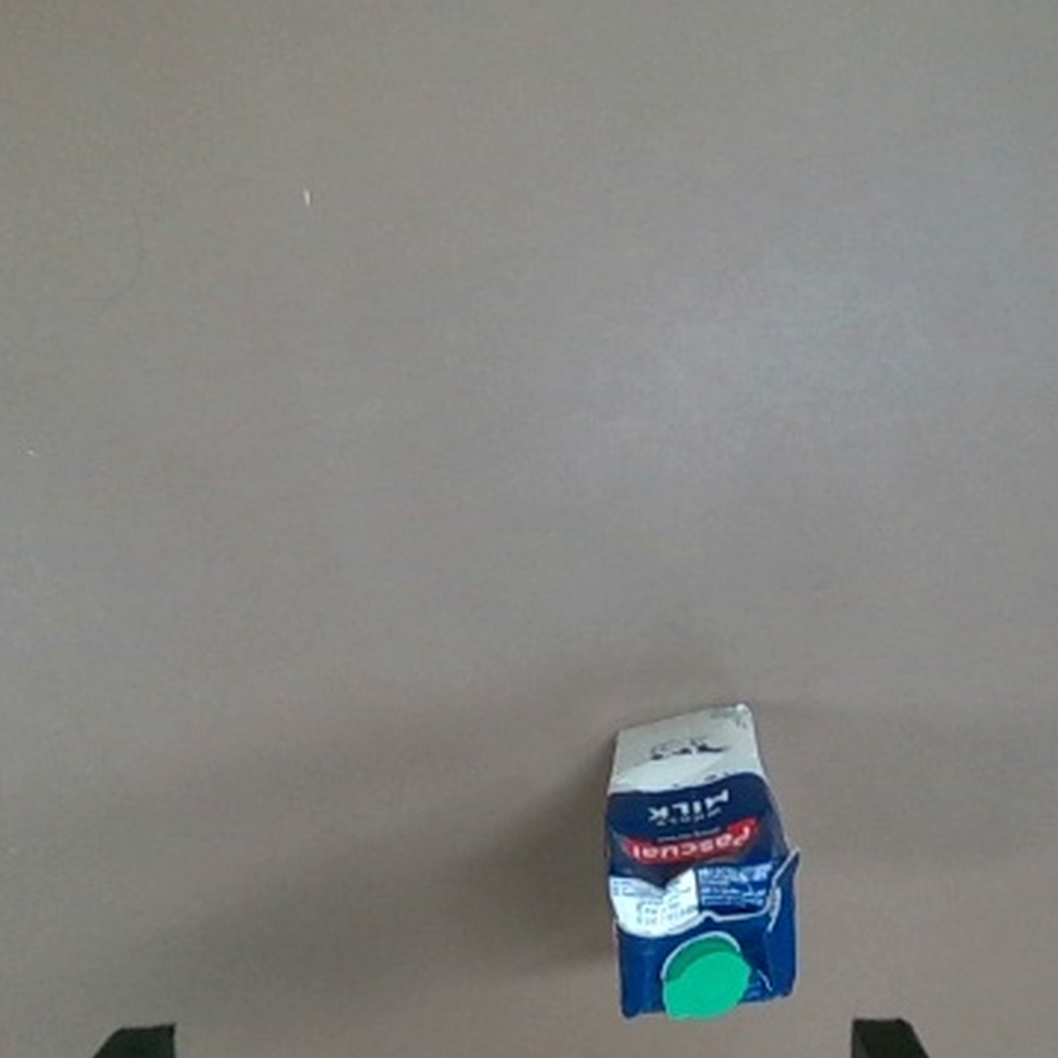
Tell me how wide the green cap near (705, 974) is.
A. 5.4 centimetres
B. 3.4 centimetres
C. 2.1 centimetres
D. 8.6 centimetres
B
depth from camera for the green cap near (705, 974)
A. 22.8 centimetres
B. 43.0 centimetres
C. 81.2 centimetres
B
